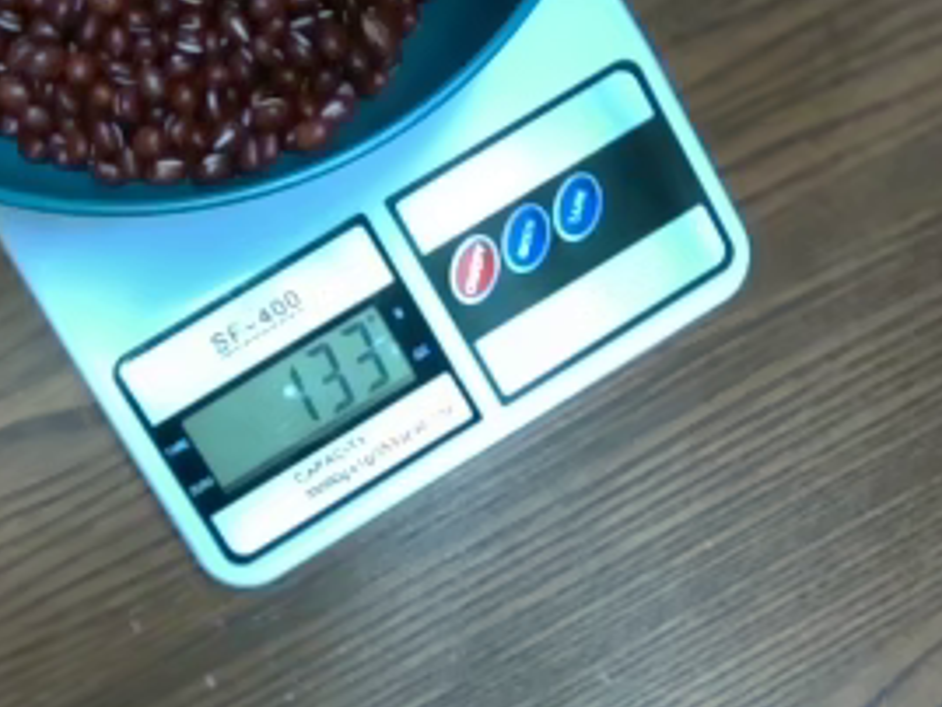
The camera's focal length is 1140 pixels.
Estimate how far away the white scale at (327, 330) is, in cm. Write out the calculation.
True size ≈ 15.3 cm
Opposite edges: (102, 408), (663, 71)
Apparent size = √((663 − 102)² + (408 − 71)²) = 654 px
Distance = focal length × true size / apparent size = 1140 × 15.3 / 654 = 26.7 cm
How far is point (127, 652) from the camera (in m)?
0.279
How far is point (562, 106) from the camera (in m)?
0.265
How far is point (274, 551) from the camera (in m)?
0.267
